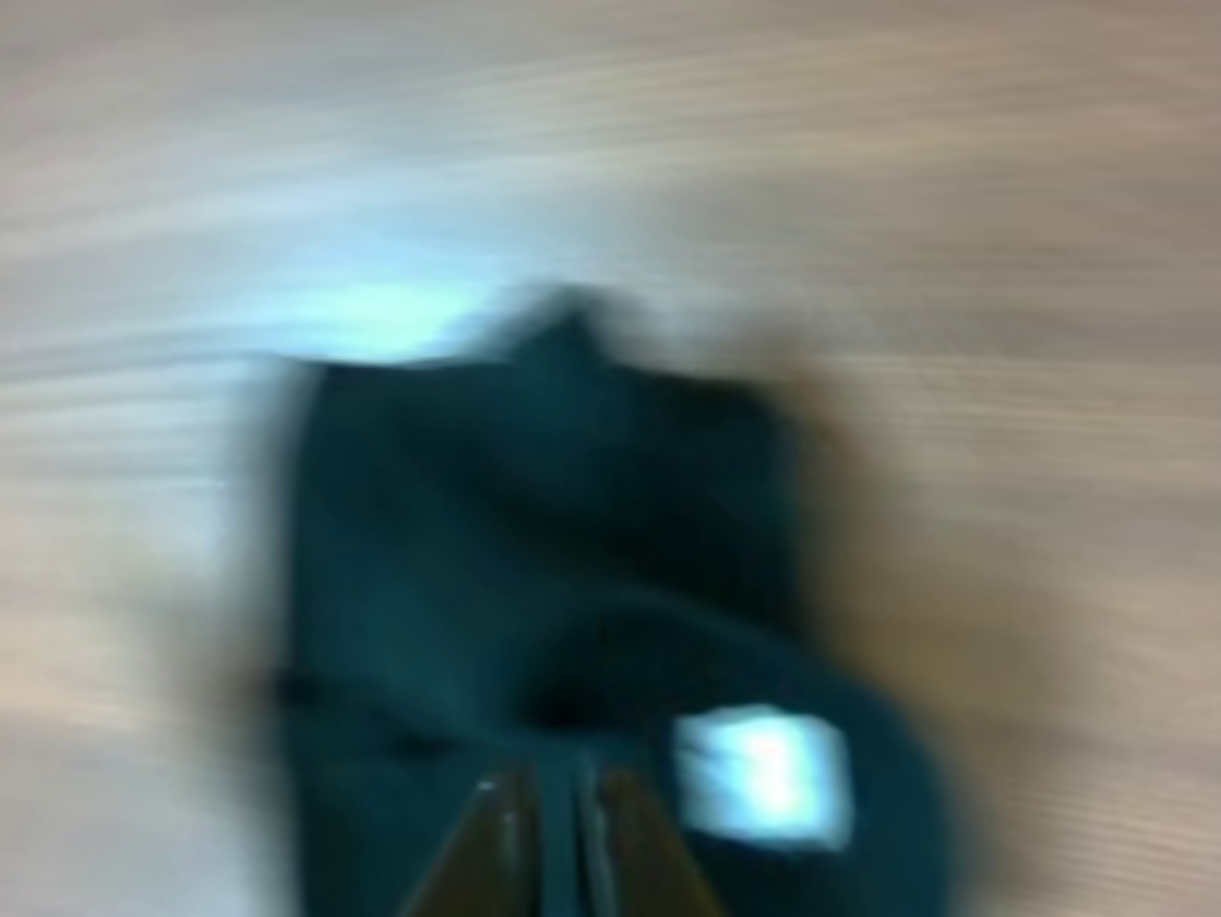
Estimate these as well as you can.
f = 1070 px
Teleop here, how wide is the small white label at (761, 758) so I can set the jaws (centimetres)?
4.1 cm.
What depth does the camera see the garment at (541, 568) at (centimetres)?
27.6 cm.
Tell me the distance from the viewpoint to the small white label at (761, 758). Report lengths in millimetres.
266 mm.
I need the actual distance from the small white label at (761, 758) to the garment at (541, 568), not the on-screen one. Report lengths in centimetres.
7.3 cm.
